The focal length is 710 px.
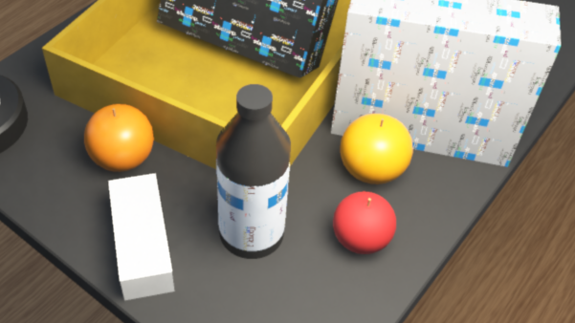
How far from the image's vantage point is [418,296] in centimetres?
70.8

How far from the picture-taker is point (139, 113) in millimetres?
758

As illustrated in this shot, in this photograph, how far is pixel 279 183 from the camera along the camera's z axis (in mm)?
641

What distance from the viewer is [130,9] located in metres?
0.915

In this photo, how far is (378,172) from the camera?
2.444 ft

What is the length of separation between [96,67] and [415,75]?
1.133 ft

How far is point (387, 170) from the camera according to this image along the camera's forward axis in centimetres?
74.5

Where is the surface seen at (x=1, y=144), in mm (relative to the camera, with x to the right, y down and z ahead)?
(-318, -19, 777)

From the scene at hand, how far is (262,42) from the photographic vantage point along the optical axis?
2.804 ft

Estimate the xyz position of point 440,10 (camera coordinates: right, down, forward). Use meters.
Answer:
(0.149, -0.148, 0.705)

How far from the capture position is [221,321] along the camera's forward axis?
26.39 inches

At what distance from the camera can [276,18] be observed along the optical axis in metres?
0.837

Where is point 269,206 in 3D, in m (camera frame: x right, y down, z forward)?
(-0.017, 0.042, 0.657)

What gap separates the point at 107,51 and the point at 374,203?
41.7 centimetres
